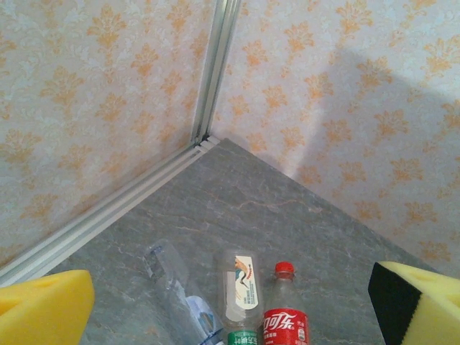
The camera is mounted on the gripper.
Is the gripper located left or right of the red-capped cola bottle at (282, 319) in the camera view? Left.
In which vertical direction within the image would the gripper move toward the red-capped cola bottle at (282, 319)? Down.
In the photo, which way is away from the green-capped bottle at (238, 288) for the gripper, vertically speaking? Up.
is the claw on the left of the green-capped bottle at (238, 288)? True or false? True.
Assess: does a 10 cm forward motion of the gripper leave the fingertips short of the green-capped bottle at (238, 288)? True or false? True.
